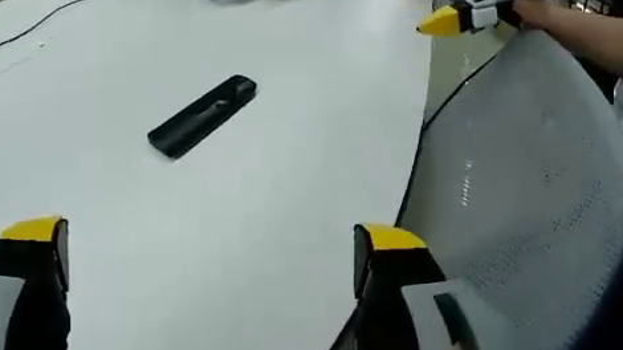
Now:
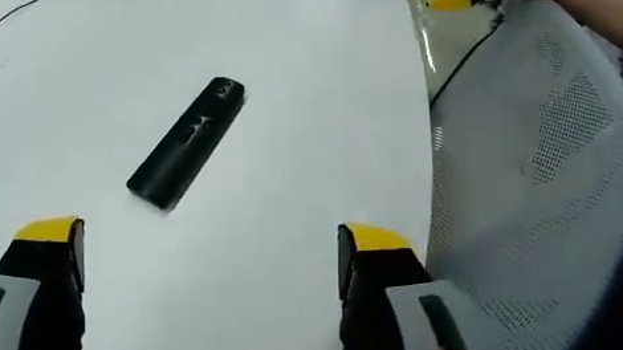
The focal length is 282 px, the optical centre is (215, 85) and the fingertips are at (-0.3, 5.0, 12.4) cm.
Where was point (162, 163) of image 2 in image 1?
[178, 126]
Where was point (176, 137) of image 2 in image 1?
[193, 110]
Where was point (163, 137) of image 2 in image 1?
[183, 109]
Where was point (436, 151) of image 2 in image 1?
[420, 161]
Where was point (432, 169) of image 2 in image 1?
[410, 175]
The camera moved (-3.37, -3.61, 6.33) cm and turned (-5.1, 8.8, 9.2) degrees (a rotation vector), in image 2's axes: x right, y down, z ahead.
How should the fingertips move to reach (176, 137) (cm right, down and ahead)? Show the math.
Match in image 1: (193, 110)
Lens distortion: small
Without the rotation = (193, 110) rotated by (5.1, -8.8, -9.2) degrees = (151, 92)
Shift in y = 92 − 137 = -45 px
Pixels from centre = 92 − 85 = 7 px
Depth = (focal length × move down − pixels from centre × move ahead) ÷ shift = (282 × (-3.61) − 7 × 6.33) ÷ (-45) = (-1018.02 − 44.31) ÷ (-45) = -1062.33 ÷ (-45) = 23.6 cm
Right of the camera ≈ -3.4 cm
Down from the camera ≈ 4.5 cm
From the fingertips = (right, down, depth) − fingertips = (-3.4, 4.5, 23.6) − (-0.3, 5.0, 12.4) = (-3.1, -0.5, 11.2) cm
Is that point where the fingertips would close? no
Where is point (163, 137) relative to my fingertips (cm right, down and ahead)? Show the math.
Match in image 1: (183, 109)
Lens distortion: small
Without the rotation = (183, 109) rotated by (5.1, -8.8, -9.2) degrees = (141, 93)
Shift in y = 93 − 137 = -44 px
Pixels from centre = 93 − 85 = 8 px
Depth = (focal length × move down − pixels from centre × move ahead) ÷ shift = (282 × (-3.61) − 8 × 6.33) ÷ (-44) = (-1018.02 − 50.64) ÷ (-44) = -1068.66 ÷ (-44) = 24.3 cm
Right of the camera ≈ -4.6 cm
Down from the camera ≈ 4.6 cm
From the fingertips = (right, down, depth) − fingertips = (-4.6, 4.6, 24.3) − (-0.3, 5.0, 12.4) = (-4.3, -0.4, 11.9) cm
Is that point where the fingertips would close? no
